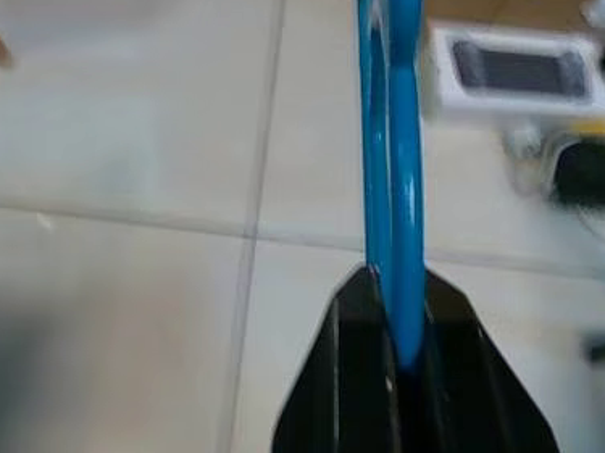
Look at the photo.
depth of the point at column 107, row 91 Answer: 0.855 meters
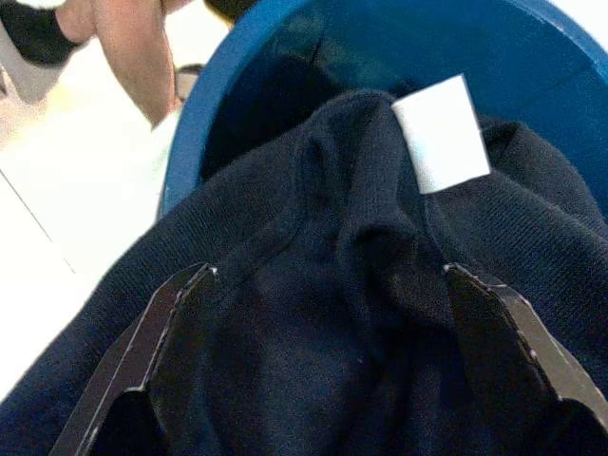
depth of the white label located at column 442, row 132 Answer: 0.134 meters
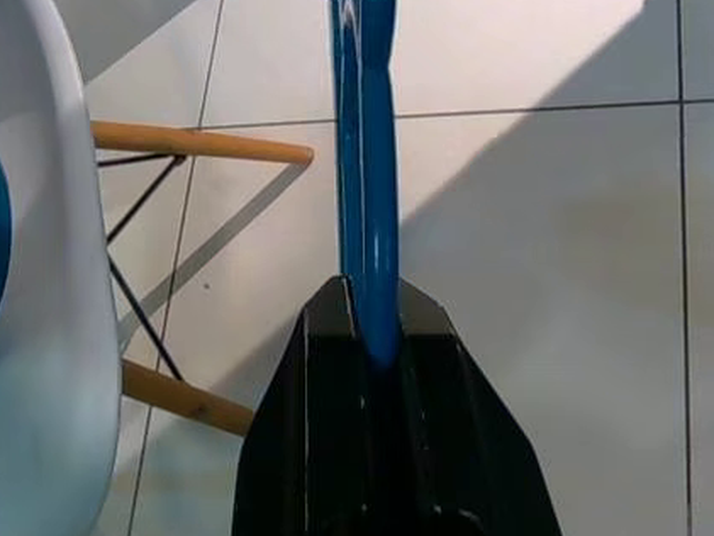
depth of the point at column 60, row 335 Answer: 0.360 meters
